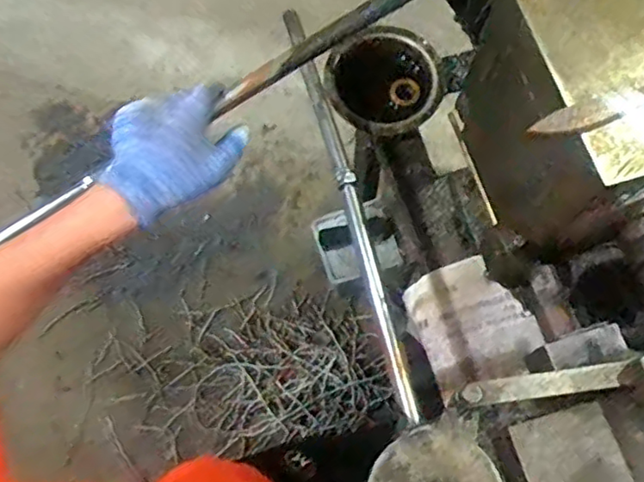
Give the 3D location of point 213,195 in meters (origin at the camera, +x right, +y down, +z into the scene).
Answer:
(-0.263, -0.110, 1.477)

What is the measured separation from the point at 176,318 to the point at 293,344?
0.909ft

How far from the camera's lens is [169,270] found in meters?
1.44

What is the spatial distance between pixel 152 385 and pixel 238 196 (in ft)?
1.59

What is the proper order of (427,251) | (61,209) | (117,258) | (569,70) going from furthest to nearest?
1. (117,258)
2. (427,251)
3. (61,209)
4. (569,70)

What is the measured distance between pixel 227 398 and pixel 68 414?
348 millimetres

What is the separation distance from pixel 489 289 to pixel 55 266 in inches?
16.65

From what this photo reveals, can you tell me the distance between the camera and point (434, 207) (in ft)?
2.30

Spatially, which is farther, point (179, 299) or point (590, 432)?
point (179, 299)

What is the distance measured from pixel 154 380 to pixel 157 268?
0.26 meters

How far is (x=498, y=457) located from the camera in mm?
479

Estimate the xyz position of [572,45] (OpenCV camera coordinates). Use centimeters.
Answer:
(17.1, -13.4, 41.4)

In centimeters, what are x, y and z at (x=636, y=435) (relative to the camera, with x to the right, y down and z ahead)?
(24.3, 15.0, 46.9)

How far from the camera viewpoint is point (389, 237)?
0.74 m

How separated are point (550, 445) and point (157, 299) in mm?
1102

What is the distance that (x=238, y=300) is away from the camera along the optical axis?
1.41 m

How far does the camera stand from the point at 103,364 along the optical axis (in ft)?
4.47

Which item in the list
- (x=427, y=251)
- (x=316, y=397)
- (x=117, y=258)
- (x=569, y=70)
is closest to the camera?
(x=569, y=70)

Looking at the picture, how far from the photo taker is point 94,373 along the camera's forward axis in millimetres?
1357

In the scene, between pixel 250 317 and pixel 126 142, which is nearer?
pixel 126 142

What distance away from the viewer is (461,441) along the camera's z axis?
0.46 metres

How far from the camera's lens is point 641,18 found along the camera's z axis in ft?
1.39

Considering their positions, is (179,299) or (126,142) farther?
(179,299)
